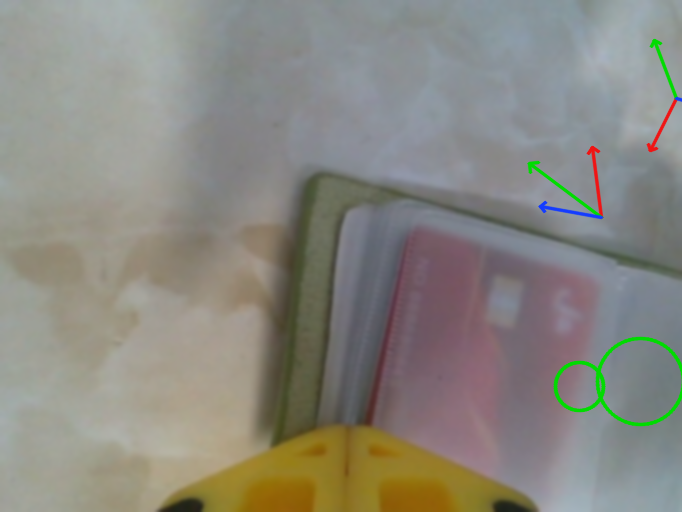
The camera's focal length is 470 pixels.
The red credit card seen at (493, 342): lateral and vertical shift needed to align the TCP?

3.4 cm to the right, 1.1 cm up

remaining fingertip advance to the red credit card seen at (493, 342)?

2.3 cm

